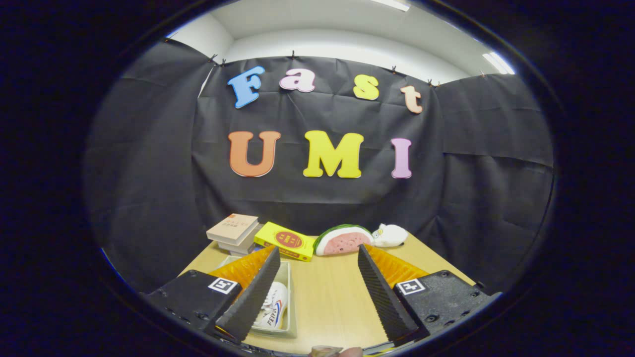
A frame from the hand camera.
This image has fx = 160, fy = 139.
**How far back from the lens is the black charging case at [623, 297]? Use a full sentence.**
I can't answer that: there isn't a black charging case in the photo.

